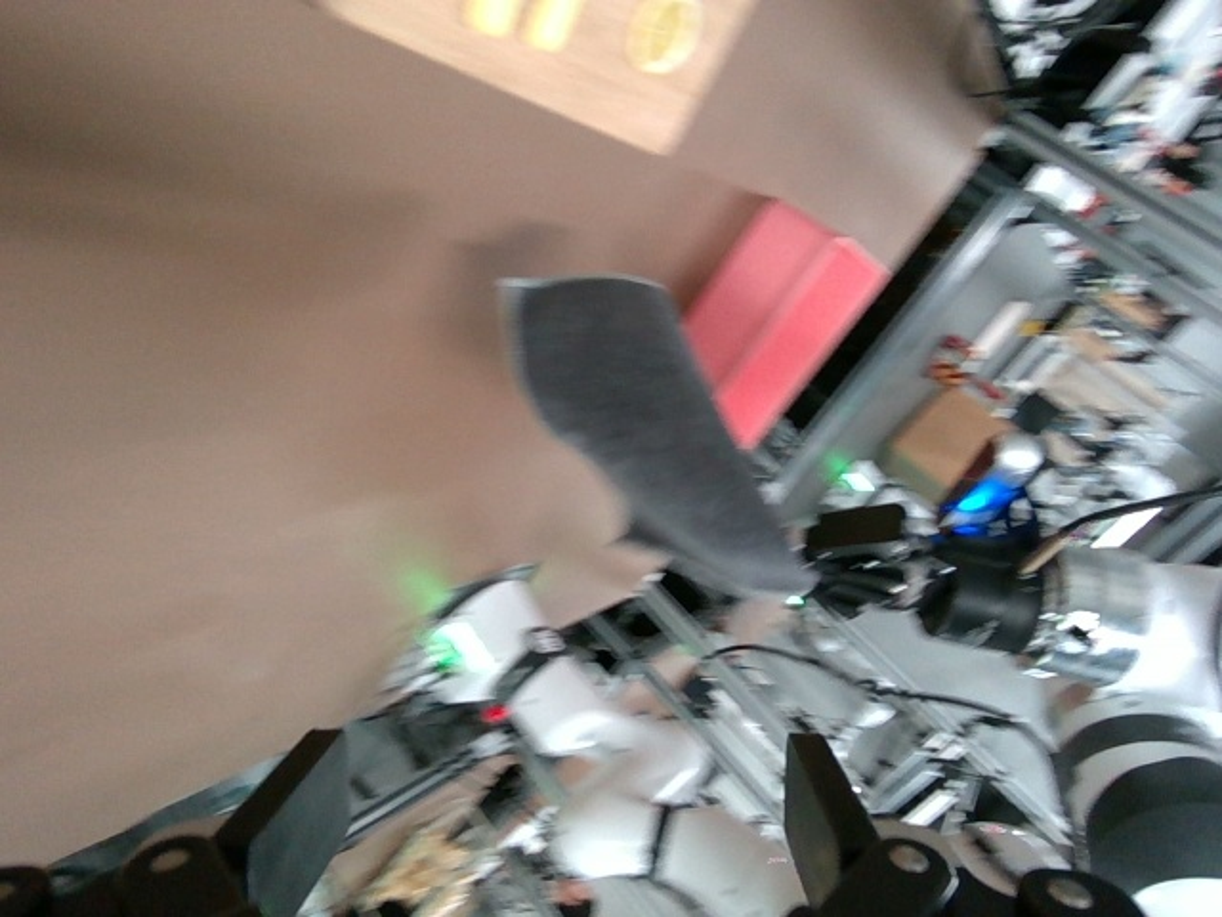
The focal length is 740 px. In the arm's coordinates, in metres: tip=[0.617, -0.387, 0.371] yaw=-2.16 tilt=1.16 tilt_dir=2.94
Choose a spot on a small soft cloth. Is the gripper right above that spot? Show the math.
Small soft cloth: at (608, 371)
Where the gripper would land: left of the picture
Offset right in the picture ≈ 0.186 m
Offset up in the picture ≈ -0.262 m
Picture right, in the arm's axes = (cos(yaw), sin(yaw)) = (cos(-2.16), sin(-2.16)) = (-0.556, -0.831)
Picture up, in the arm's axes = (-sin(yaw), cos(yaw)) = (0.831, -0.556)
Move = offset right × picture right + offset up × picture up = 0.186 × (-0.556, -0.831) + (-0.262) × (0.831, -0.556) = (-0.321, -0.009) m
Target = tip + move = (0.617, -0.387) + (-0.321, -0.009) = (0.296, -0.396) m
Distance to move = √((-0.321)² + (-0.009)²) = 0.321 m
Lined up (within 0.02 m)? 0.321 ≥ 0.02, so no
